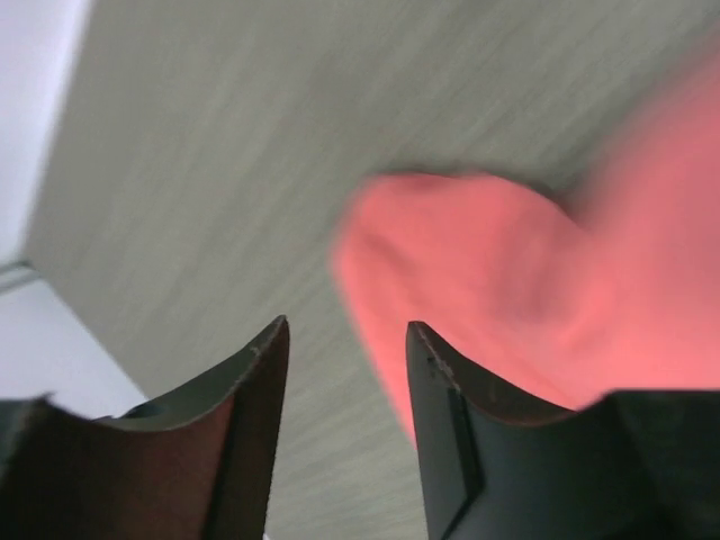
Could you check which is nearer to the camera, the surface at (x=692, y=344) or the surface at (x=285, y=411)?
the surface at (x=692, y=344)
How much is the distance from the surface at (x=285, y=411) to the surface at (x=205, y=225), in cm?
16.4 cm
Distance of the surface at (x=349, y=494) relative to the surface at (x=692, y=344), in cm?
28.2 cm
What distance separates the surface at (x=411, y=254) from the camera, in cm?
24.5 cm
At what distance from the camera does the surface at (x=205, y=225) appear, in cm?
32.2 cm
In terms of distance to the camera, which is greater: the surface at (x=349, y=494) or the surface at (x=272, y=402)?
the surface at (x=349, y=494)
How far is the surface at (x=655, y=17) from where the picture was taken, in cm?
16.7 cm
